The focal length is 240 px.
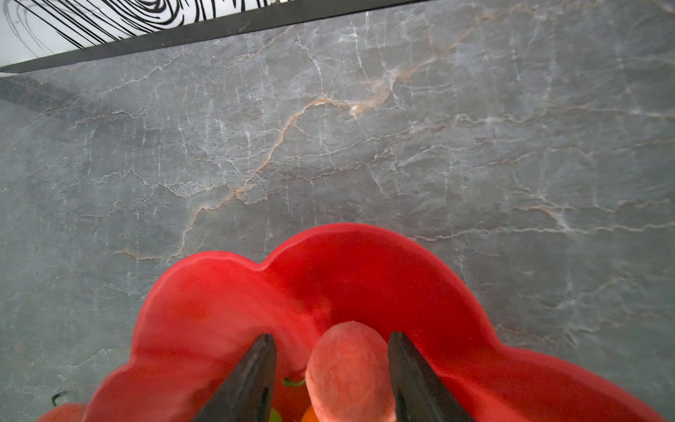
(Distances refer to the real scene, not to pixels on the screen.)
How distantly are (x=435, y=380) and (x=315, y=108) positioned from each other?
14.6 centimetres

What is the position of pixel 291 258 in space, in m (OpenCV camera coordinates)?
(-0.016, 0.019, 0.097)

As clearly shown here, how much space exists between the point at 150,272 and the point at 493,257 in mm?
239

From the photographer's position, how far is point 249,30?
0.200 m

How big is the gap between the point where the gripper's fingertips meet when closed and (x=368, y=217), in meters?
0.068

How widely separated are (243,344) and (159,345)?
0.138ft

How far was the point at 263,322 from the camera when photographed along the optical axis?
13.2 cm

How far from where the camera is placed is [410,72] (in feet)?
0.455

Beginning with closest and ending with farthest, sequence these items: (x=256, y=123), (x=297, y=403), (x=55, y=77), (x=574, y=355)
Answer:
(x=574, y=355) < (x=297, y=403) < (x=256, y=123) < (x=55, y=77)

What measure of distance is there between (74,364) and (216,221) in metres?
0.192

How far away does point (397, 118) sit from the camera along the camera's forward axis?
0.454 feet

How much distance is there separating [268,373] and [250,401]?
17 millimetres

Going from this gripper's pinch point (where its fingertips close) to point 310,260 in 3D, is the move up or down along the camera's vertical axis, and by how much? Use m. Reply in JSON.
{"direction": "up", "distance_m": 0.031}

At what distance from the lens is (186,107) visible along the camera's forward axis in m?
0.197

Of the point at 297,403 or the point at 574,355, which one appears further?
the point at 297,403

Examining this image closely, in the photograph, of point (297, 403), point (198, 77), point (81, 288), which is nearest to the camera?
point (297, 403)

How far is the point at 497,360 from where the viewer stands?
7.1 cm

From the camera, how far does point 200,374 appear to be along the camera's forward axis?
138 mm

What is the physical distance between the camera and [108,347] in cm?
19.8

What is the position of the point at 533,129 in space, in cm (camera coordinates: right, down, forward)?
(10.0, -3.7, 11.6)

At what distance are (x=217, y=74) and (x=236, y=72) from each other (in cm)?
1.9

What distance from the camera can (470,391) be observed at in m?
0.094

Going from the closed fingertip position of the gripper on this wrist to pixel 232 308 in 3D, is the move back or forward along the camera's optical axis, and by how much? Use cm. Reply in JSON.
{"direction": "forward", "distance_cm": 2.8}

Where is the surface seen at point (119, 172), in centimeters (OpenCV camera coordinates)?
(-19.4, -3.2, 21.7)

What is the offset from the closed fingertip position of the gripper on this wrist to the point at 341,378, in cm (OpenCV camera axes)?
(0.6, 1.3, 0.1)

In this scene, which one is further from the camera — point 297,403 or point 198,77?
point 198,77

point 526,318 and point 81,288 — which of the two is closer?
point 526,318
